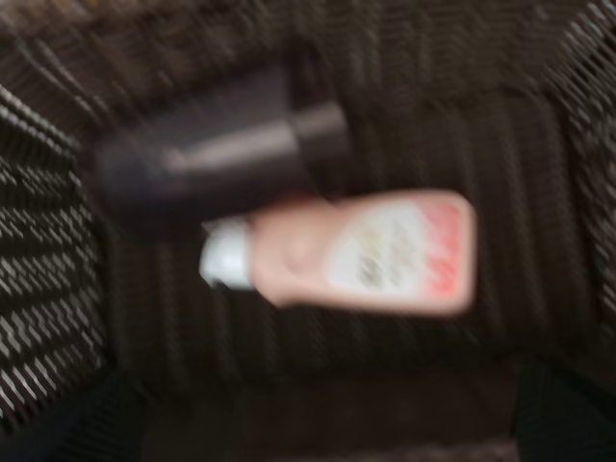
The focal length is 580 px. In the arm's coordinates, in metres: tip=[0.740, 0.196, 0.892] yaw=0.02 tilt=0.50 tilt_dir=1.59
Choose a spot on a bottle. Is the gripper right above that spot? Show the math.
Bottle: pixel (390, 252)
Where the gripper would land: (320, 329)
Error right in the picture: about 0.029 m
Error up in the picture: about 0.033 m
Picture right, in the arm's axes = (cos(yaw), sin(yaw)) = (cos(0.02), sin(0.02)) = (1.000, 0.020)
Picture up, in the arm's axes = (-sin(yaw), cos(yaw)) = (-0.020, 1.000)
Move = error right * picture right + error up * picture up = 0.029 * (1.000, 0.020) + 0.033 * (-0.020, 1.000) = (0.028, 0.034) m
Goal = tip + move = (0.740, 0.196) + (0.028, 0.034) = (0.768, 0.230) m
Distance to move = sqrt(0.028^2 + 0.034^2) = 0.044 m
Lined up (within 0.02 m)? 0.044 >= 0.02, so no
